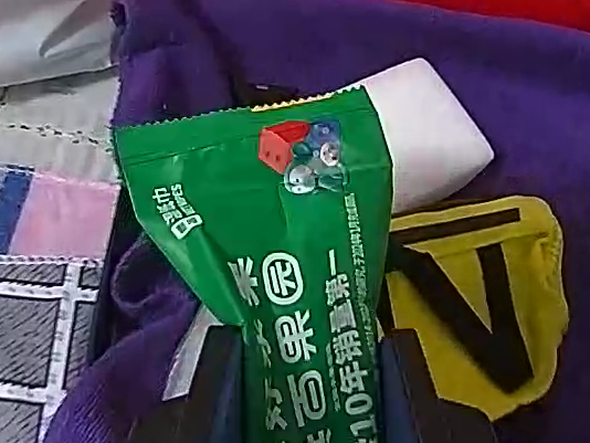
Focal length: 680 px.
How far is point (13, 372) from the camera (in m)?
0.209
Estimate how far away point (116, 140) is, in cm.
13.5
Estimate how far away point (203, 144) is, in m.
0.135
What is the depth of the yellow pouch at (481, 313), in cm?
22.8
